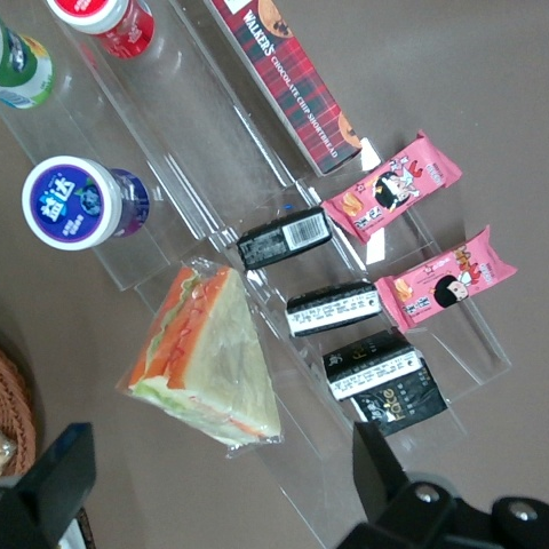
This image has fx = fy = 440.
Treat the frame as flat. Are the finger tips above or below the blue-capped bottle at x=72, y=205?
Below.
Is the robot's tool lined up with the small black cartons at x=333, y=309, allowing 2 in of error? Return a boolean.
False
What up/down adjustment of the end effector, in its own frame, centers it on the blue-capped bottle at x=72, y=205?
3.2 in up.
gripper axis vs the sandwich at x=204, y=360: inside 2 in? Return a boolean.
True
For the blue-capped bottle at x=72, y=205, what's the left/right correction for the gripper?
3.8 in to the left.
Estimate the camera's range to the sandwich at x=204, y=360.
10.2 in.
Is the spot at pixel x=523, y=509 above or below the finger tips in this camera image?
Below.
